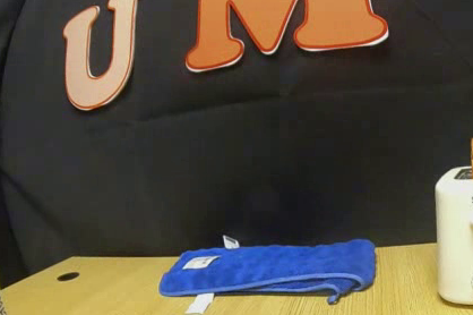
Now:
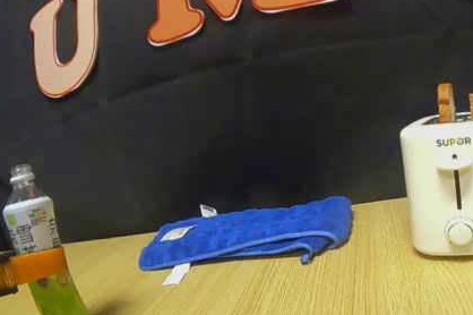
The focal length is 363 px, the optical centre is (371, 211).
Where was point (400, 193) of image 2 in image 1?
[425, 240]
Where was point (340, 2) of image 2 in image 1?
[379, 46]
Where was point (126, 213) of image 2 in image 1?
[147, 235]
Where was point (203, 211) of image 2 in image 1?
[225, 242]
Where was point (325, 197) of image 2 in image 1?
[350, 239]
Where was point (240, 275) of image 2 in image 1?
[267, 311]
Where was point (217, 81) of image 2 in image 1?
[252, 114]
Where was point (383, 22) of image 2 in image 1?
[419, 69]
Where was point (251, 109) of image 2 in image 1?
[284, 145]
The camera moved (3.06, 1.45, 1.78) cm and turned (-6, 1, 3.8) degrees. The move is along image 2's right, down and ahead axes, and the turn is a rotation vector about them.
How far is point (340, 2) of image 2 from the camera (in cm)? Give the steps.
Same point in image 1: (379, 46)
Lens distortion: too large to triangulate
Depth by eye ≈ 47.1 cm
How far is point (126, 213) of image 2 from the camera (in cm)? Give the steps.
Same point in image 1: (147, 235)
Lens distortion: too large to triangulate
Depth by eye ≈ 65.1 cm
